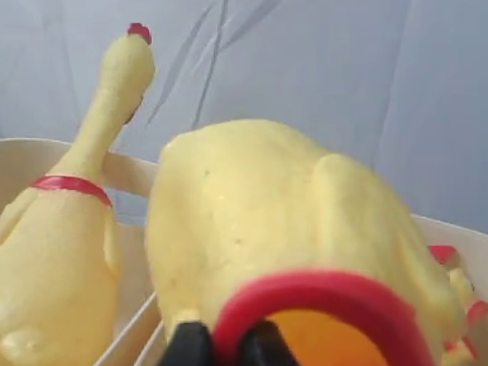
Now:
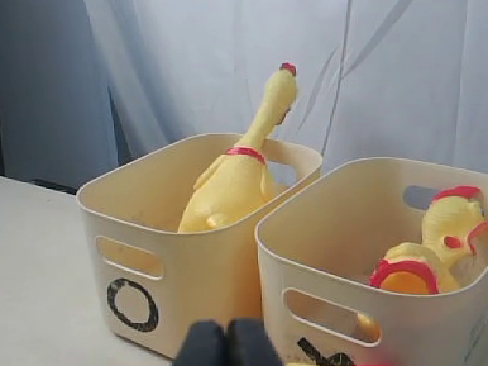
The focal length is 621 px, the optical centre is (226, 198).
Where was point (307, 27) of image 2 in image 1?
out of view
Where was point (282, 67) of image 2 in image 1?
[131, 31]
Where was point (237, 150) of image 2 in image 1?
[57, 180]
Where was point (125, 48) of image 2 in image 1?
out of view
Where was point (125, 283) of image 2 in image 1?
out of view
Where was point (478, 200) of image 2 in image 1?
[459, 266]
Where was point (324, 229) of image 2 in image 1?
hidden
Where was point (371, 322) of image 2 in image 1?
out of view
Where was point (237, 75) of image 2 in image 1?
[48, 32]
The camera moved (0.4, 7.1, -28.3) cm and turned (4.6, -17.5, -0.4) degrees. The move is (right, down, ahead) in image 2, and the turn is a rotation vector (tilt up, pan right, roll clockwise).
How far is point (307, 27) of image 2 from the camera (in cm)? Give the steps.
Same point in image 1: out of view, so can't triangulate
Depth by eye ~ 77.6 cm
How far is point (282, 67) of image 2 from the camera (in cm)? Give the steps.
Same point in image 1: (131, 31)
Lens distortion: small
With the camera's turn undone = (131, 31) rotated by (-4.6, 17.5, 0.4) degrees = (323, 84)
Disparity in x = 323 - 282 = 41 px
Pixels from centre = 323 - 226 = 97 px
Depth = (focal length * move right - pixels from centre * move ahead) / disparity = (621 * 0.4 - 97 * (-28.3)) / 41 = (248.4 - (-2745.1)) / 41 = 2993.5 / 41 = 73.0 cm
